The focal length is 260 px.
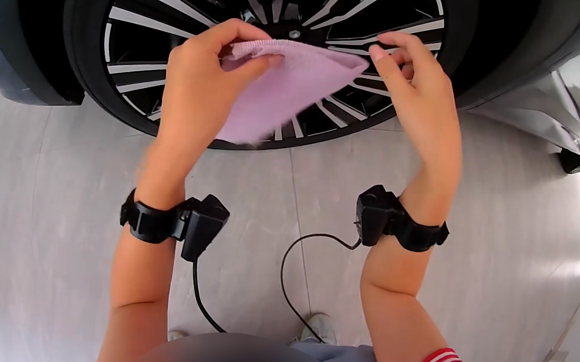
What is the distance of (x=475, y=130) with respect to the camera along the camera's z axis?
3.282 ft

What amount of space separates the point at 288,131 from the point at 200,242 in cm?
42.0

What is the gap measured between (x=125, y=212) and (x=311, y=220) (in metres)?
0.52

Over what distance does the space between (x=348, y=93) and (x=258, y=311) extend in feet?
1.75

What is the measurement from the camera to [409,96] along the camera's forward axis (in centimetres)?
18.2

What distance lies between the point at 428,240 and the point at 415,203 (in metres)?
0.04

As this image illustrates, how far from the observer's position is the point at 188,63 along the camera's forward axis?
0.528 ft

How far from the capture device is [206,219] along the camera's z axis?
21.6cm

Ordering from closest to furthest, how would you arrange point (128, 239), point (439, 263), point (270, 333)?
point (128, 239) < point (270, 333) < point (439, 263)

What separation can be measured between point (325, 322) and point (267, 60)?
1.877 feet

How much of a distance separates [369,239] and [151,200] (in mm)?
218

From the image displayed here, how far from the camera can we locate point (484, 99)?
444 millimetres

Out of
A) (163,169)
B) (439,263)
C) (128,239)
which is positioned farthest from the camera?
(439,263)

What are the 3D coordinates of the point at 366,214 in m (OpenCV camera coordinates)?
(0.072, 0.031, 0.235)

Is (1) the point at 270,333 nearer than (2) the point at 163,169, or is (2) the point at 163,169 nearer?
(2) the point at 163,169

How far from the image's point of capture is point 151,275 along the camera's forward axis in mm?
232

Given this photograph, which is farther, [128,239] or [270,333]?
[270,333]

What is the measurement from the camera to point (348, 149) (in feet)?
2.40

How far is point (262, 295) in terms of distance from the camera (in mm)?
571

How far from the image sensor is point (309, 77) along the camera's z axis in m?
0.24

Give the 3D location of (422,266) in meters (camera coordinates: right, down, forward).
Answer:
(0.156, 0.098, 0.264)

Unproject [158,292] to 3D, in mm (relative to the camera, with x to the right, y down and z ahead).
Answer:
(-149, 121, 243)
